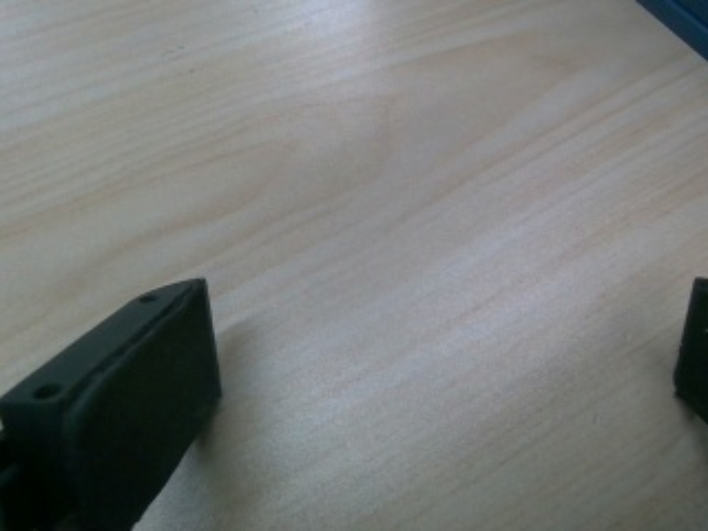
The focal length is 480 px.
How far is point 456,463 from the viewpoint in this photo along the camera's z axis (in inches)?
3.44

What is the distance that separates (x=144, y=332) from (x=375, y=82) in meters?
0.094

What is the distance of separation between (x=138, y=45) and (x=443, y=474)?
14.3 centimetres

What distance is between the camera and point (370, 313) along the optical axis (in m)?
0.102

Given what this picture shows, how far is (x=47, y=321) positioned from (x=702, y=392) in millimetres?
128

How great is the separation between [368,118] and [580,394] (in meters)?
0.084

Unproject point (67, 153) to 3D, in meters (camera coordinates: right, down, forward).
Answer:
(-0.073, -0.029, 0.129)

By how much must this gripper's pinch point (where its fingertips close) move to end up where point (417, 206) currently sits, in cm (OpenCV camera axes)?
(-0.5, -2.0, 0.2)

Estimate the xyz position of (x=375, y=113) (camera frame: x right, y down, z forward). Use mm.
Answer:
(6, -40, 128)

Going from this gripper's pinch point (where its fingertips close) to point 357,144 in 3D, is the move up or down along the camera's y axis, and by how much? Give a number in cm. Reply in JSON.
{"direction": "up", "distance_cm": 3.7}

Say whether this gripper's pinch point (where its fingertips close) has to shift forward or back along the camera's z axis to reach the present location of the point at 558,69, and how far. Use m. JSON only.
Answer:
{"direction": "forward", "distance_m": 0.019}

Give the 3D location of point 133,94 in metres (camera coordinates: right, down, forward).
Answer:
(-0.060, -0.047, 0.137)

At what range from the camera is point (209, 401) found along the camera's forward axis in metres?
0.088

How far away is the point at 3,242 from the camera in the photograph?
0.118m

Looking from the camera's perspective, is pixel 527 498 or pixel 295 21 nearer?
pixel 527 498

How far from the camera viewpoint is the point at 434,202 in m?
0.114

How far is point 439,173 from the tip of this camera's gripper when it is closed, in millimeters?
30

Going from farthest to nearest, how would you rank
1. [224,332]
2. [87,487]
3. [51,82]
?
[51,82]
[224,332]
[87,487]

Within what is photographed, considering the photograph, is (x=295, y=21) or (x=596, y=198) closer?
(x=596, y=198)

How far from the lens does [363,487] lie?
8.7 cm

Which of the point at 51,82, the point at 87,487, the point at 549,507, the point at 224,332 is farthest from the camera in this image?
the point at 51,82

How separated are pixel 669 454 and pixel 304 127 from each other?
0.362 feet

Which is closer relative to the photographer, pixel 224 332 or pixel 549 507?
pixel 549 507

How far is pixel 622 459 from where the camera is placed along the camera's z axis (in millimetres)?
85

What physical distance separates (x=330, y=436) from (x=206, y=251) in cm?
5.1

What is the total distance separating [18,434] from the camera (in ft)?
0.184

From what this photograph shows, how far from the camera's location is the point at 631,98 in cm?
12.4
